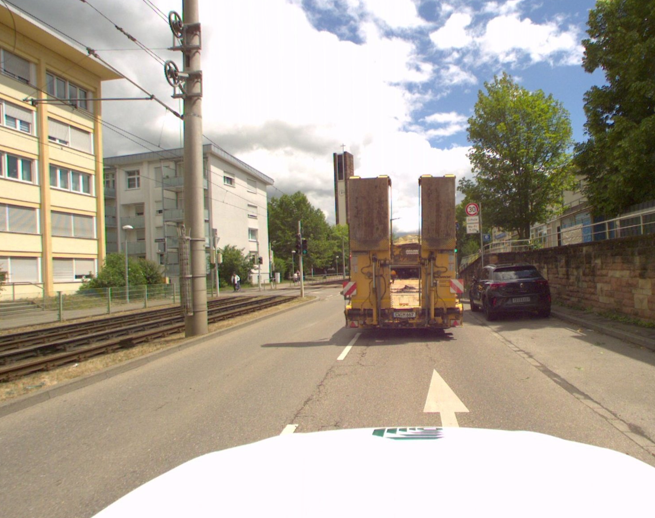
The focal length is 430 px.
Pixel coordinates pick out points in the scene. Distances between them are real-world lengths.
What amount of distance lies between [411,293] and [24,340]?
9828mm

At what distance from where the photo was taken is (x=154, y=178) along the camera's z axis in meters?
48.5

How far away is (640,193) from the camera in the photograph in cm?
1274

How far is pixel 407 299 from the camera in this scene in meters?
9.70

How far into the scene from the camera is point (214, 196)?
150 feet

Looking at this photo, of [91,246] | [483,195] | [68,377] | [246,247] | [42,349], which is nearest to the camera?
[68,377]

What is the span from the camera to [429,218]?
28.9 feet

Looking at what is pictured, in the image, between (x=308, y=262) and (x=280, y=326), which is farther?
(x=308, y=262)

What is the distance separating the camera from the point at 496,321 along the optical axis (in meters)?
11.0

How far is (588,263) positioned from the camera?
10.4 meters

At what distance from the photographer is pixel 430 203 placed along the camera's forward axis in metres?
8.82

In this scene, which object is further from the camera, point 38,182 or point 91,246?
point 91,246

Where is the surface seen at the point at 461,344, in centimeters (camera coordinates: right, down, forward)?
(271, 168, 823)

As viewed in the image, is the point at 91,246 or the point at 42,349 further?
the point at 91,246

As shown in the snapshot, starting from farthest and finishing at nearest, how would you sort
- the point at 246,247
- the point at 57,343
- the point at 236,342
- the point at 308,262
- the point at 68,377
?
the point at 308,262
the point at 246,247
the point at 57,343
the point at 236,342
the point at 68,377

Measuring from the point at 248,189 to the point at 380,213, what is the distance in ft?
145

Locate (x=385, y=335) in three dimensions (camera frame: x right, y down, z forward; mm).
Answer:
(1350, 1690, 9525)

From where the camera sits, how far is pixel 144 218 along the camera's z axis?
4847cm

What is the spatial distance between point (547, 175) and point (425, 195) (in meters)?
15.9

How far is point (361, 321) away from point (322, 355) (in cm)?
195

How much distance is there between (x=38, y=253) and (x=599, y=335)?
91.4 ft

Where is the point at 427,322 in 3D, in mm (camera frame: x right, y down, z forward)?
(2135, 1312, 8775)

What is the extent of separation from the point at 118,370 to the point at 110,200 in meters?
48.0
